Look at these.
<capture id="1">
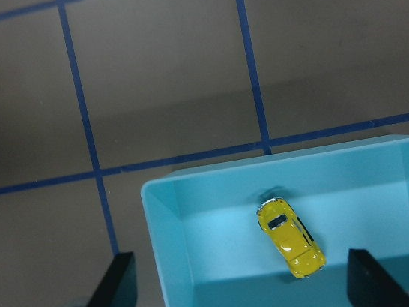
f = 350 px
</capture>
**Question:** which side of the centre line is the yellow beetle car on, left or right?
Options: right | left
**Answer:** right

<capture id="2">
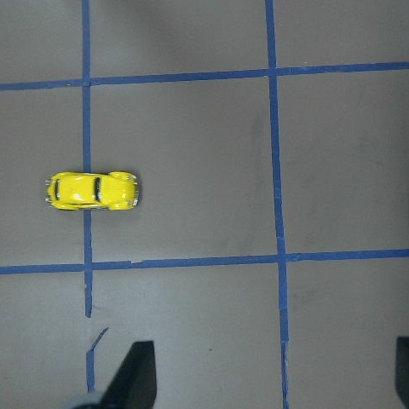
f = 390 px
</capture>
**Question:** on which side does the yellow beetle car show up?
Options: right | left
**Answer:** left

